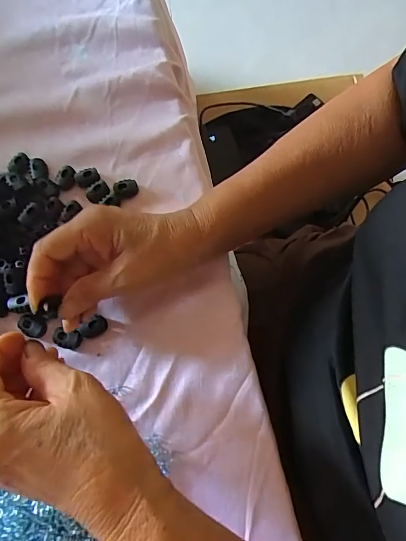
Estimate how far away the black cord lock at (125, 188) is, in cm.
35.8
